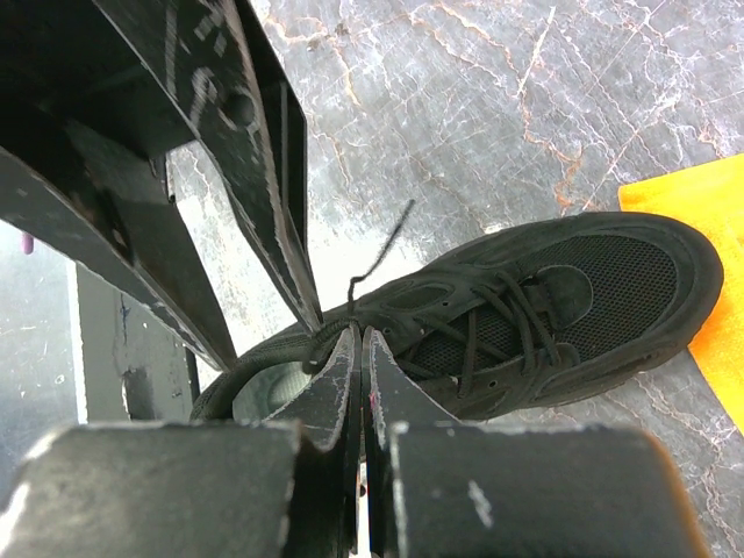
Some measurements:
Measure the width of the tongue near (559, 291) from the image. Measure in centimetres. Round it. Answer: 3 centimeters
